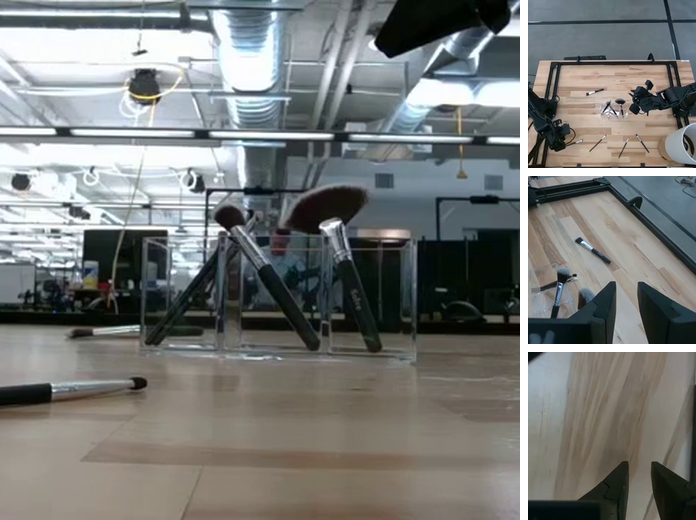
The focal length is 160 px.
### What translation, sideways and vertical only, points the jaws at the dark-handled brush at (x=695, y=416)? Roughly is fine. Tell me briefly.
0.05 m right and 0.03 m up, then it's aligned.

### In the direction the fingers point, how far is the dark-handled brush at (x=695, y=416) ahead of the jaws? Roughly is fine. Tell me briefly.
It's 0.03 m.

